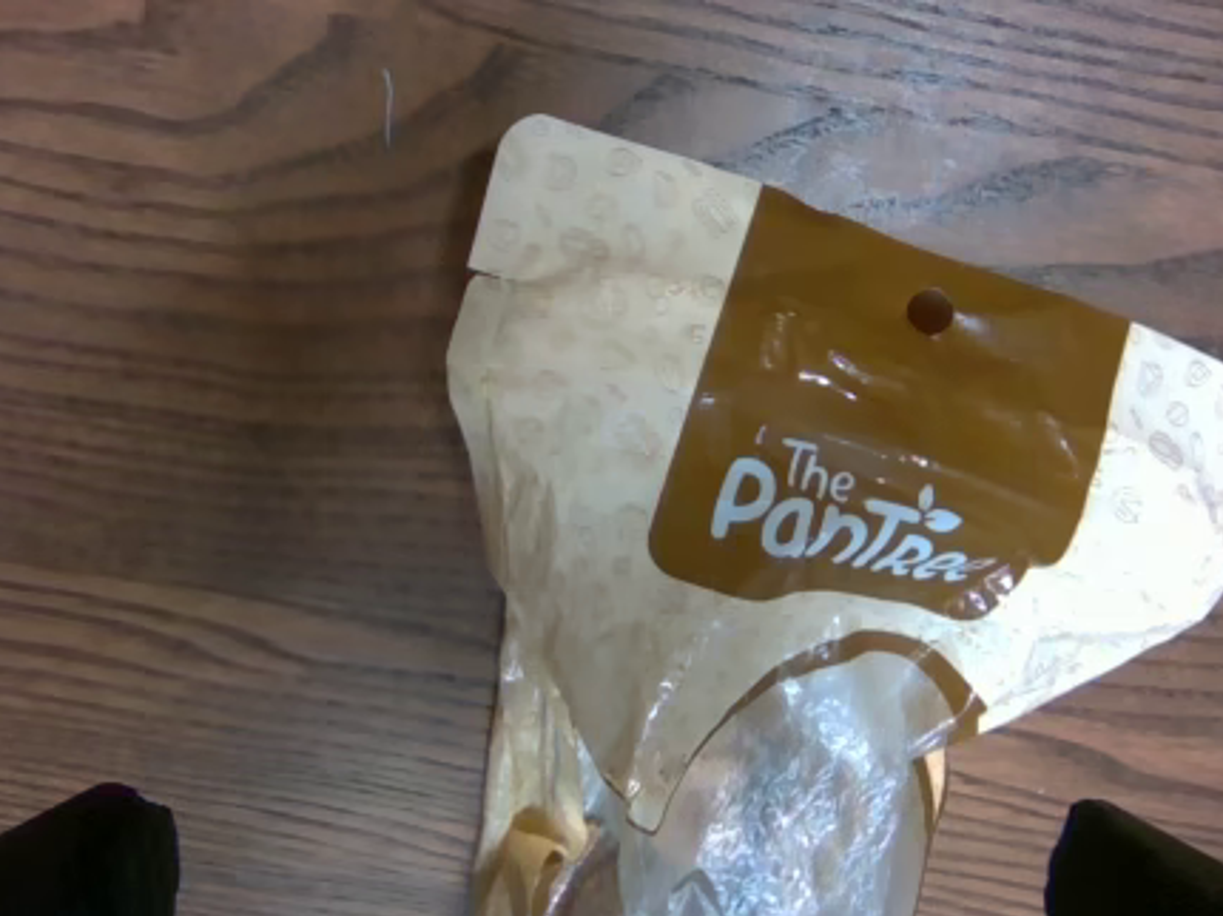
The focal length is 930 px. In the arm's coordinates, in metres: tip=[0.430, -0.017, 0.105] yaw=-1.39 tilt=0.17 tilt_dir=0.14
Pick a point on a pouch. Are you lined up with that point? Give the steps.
Pouch: at (831, 541)
Spot straight below the gripper: (595, 610)
Error right in the picture ≈ 0.037 m
Error up in the picture ≈ 0.014 m
Picture right, in the arm's axes = (cos(yaw), sin(yaw)) = (cos(-1.39), sin(-1.39)) = (0.180, -0.984)
Picture up, in the arm's axes = (-sin(yaw), cos(yaw)) = (0.984, 0.180)
Move = error right × picture right + error up × picture up = 0.037 × (0.180, -0.984) + 0.014 × (0.984, 0.180) = (0.020, -0.034) m
Target = tip + move = (0.430, -0.017) + (0.020, -0.034) = (0.450, -0.051) m
Length of the move = √(0.020² + (-0.034)²) = 0.039 m
Lined up (within 0.02 m)? 0.039 ≥ 0.02, so no
